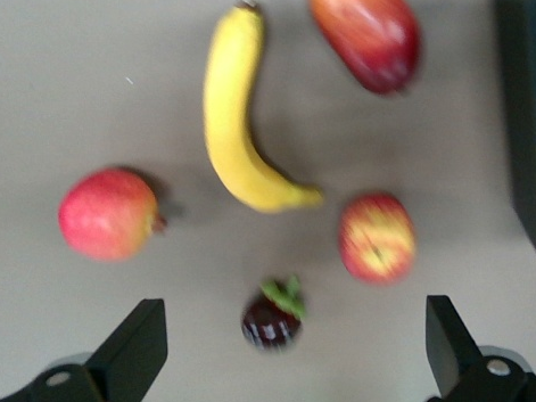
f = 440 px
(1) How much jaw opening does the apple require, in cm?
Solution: ~6.5 centimetres
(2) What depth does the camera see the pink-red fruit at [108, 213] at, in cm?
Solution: ~36.1 centimetres
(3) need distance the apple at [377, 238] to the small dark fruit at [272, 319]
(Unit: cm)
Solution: ~14.3 centimetres
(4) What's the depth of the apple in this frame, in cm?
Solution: ~37.3 centimetres
